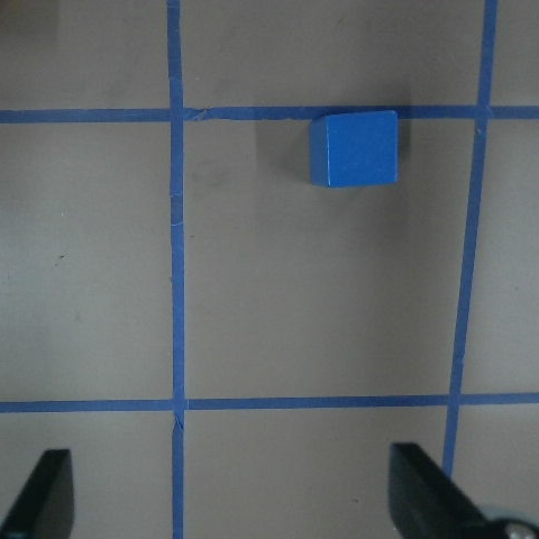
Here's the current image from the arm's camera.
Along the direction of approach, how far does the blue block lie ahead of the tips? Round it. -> About 21 centimeters
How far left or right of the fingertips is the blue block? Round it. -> Right: 10 centimeters
